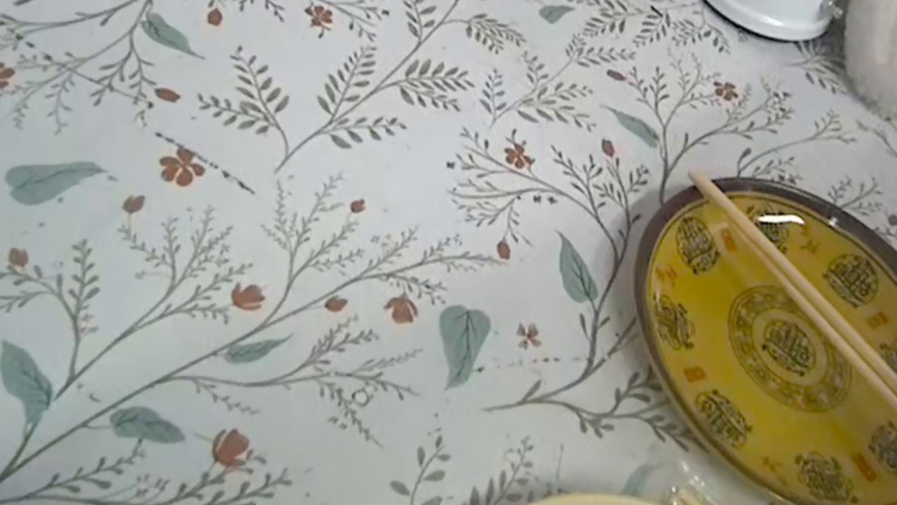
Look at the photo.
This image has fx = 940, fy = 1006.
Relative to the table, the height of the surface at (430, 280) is 0.0 cm.
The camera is 29.4 cm above the table.
